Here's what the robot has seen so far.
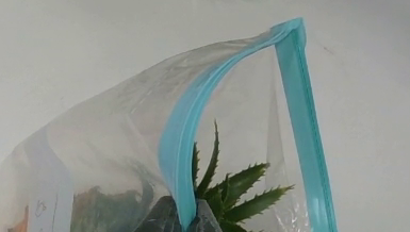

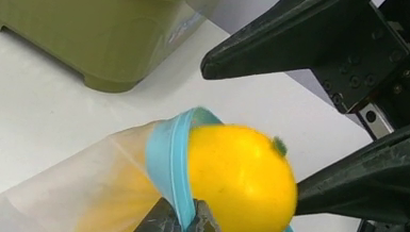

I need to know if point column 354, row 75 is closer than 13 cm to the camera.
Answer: nope
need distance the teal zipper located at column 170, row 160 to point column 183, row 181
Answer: about 1.0 cm
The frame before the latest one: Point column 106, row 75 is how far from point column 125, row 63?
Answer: about 2.3 cm
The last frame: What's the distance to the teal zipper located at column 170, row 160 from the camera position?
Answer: about 14.8 cm
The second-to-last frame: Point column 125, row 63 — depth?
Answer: about 46.9 cm
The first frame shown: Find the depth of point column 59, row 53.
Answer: about 46.6 cm
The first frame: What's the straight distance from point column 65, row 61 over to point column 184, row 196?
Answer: about 36.8 cm
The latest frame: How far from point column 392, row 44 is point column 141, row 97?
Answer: about 43.2 cm
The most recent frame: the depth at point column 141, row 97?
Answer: about 62.1 cm
